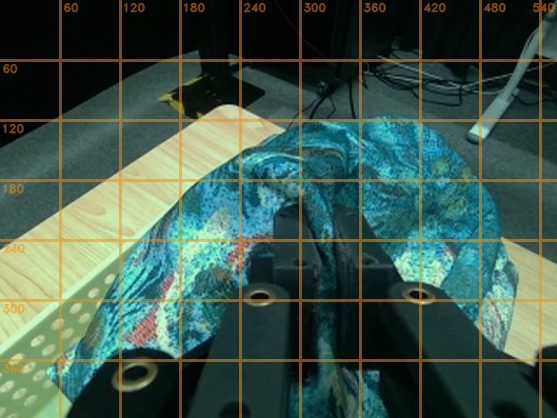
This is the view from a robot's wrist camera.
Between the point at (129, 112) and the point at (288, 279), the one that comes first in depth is the point at (288, 279).
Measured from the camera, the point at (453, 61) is 1.92 meters away.
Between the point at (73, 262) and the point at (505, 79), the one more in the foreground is the point at (73, 262).
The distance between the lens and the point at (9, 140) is 1.28 meters.
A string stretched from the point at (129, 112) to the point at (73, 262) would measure 1.34 meters.
